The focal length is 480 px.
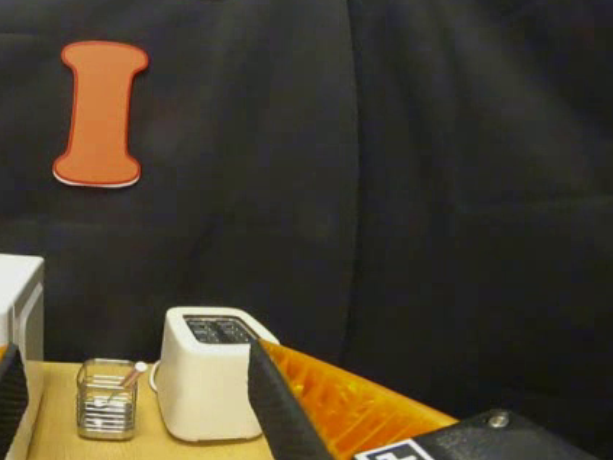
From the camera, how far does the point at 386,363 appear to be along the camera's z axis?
858 millimetres

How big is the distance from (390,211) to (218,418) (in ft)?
1.809

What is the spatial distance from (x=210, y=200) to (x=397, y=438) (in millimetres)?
751

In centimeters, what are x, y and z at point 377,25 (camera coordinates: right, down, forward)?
(18.8, -48.7, 93.3)

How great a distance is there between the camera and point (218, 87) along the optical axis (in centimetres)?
80.5

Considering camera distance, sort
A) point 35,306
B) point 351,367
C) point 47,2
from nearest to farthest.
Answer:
point 35,306, point 47,2, point 351,367

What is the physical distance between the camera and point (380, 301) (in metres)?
0.890

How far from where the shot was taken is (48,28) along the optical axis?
650mm

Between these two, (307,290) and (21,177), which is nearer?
(21,177)

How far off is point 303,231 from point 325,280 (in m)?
0.124

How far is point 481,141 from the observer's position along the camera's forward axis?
0.767m

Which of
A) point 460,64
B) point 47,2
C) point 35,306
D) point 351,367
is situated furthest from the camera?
point 351,367

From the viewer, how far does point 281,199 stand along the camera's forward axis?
87.8 cm

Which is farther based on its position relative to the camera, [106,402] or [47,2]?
[47,2]

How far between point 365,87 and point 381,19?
0.589 ft

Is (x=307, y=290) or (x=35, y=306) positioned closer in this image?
(x=35, y=306)

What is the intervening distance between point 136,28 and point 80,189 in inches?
14.11

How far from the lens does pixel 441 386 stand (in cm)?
77.0

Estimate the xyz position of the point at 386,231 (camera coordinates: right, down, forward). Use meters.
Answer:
(0.158, 0.008, 0.902)

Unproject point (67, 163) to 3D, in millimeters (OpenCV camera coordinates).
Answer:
(-401, -122, 697)

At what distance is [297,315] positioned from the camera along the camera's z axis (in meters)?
0.912

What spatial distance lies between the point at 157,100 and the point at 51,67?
0.206 metres

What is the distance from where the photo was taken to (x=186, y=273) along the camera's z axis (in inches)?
31.98
